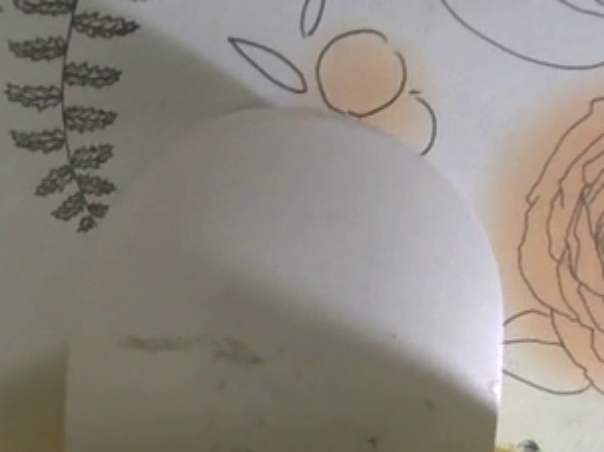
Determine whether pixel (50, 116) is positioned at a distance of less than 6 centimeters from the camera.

no

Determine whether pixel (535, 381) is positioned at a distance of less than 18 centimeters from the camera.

yes

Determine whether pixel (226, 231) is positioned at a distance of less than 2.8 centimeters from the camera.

no

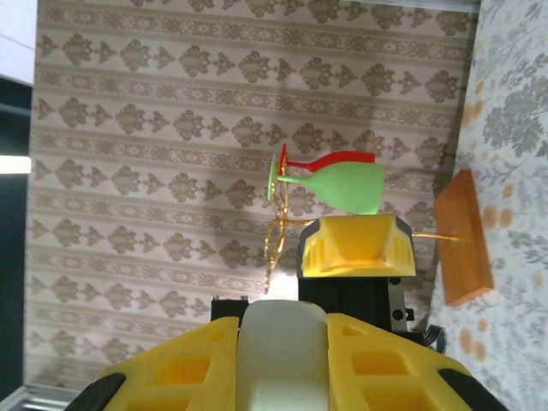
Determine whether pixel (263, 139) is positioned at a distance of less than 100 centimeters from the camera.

yes

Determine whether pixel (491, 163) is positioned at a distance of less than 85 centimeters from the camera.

yes

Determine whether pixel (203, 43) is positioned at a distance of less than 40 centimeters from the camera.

no

